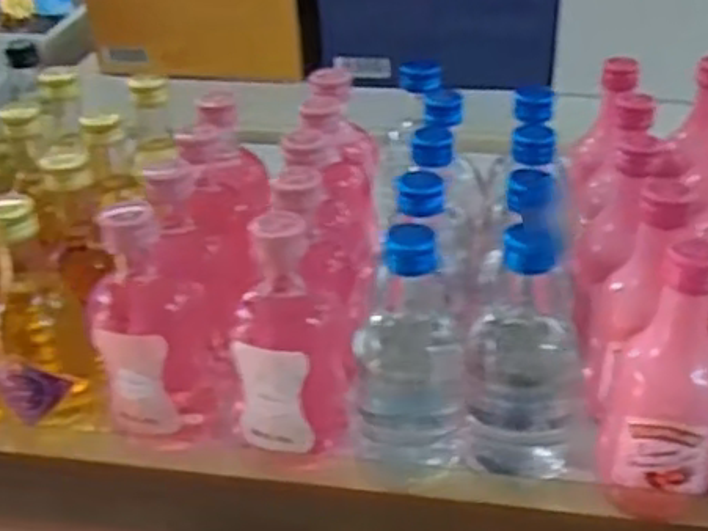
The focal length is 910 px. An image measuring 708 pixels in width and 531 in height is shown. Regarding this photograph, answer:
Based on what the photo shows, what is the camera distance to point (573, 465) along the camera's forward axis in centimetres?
34.7

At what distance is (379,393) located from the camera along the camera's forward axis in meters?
0.325

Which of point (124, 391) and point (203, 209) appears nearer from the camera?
point (124, 391)

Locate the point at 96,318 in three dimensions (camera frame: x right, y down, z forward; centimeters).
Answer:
(-9.6, 2.0, 33.9)

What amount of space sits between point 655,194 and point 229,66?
0.530 metres

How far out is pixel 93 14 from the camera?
70.6cm

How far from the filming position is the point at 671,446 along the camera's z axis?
0.303 meters

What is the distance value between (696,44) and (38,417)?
0.474m

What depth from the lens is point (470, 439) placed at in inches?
13.24

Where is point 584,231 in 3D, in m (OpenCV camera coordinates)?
(0.098, -0.014, 0.387)

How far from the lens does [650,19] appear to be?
23.66 inches

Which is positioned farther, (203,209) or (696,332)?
(203,209)

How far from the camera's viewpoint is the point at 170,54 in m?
0.750

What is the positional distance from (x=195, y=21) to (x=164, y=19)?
2.9cm

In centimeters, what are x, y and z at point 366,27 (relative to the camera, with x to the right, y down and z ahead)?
(0.9, -17.1, 65.1)

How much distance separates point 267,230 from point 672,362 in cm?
14.2

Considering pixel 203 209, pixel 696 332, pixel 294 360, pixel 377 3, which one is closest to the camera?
pixel 696 332

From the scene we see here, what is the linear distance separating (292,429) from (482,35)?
0.391 metres

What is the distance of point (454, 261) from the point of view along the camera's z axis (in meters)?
0.384

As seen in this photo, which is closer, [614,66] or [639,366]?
[639,366]

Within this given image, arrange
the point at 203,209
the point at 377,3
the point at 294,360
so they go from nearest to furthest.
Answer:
the point at 294,360
the point at 203,209
the point at 377,3

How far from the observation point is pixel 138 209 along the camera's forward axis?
326 millimetres

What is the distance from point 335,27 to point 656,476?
0.437 metres
